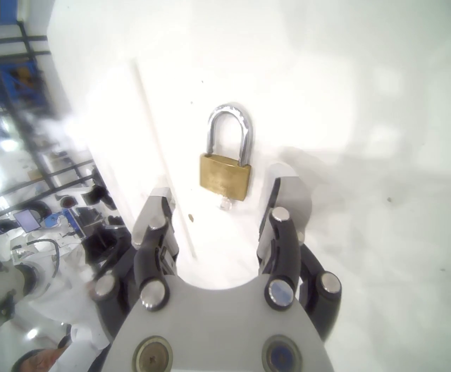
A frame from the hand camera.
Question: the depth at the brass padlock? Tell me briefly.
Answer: The camera is separated from the brass padlock by 141mm.

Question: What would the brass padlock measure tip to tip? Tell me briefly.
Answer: Lengthwise, the brass padlock comes in at around 73mm.

